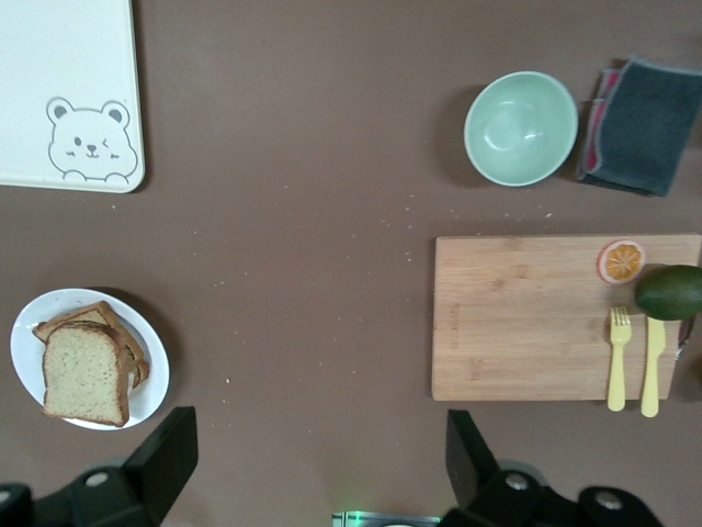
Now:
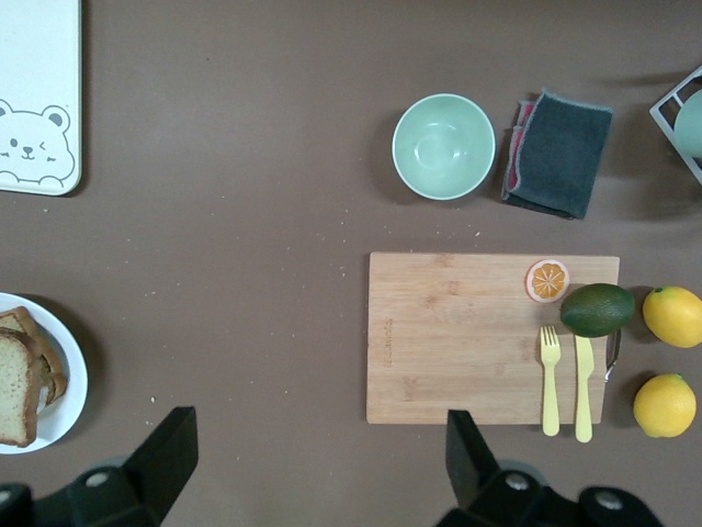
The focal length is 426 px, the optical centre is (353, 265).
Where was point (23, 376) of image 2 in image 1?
[113, 365]
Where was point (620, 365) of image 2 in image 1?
[692, 342]
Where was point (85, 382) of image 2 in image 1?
[166, 367]
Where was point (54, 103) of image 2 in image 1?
[112, 99]
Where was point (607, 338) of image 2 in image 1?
[682, 319]
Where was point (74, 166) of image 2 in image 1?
[137, 162]
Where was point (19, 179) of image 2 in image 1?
[86, 177]
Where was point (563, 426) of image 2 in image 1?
[628, 402]
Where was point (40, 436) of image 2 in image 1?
[132, 415]
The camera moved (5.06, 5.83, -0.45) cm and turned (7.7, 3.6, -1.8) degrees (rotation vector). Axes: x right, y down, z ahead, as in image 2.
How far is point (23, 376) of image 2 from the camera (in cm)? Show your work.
Same point in image 1: (113, 365)
Lens distortion: small
With the camera's turn undone = (113, 365) rotated by (-7.7, -3.6, 1.8) degrees = (61, 424)
Shift in y = 424 − 376 = 48 px
Pixels from centre = 424 − 265 = 159 px
Depth = (focal length × move down − pixels from centre × move ahead) ÷ shift = (426 × 5.83 − 159 × (-0.45)) ÷ 48 = (2483.58 − (-71.55)) ÷ 48 = 2555.13 ÷ 48 = 53.2 cm
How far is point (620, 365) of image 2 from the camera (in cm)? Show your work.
Same point in image 1: (692, 342)
Lens distortion: small
With the camera's turn undone = (692, 342) rotated by (-7.7, -3.6, 1.8) degrees = (658, 408)
Shift in y = 408 − 365 = 43 px
Pixels from centre = 408 − 265 = 143 px
Depth = (focal length × move down − pixels from centre × move ahead) ÷ shift = (426 × 5.83 − 143 × (-0.45)) ÷ 43 = (2483.58 − (-64.35)) ÷ 43 = 2547.93 ÷ 43 = 59.3 cm
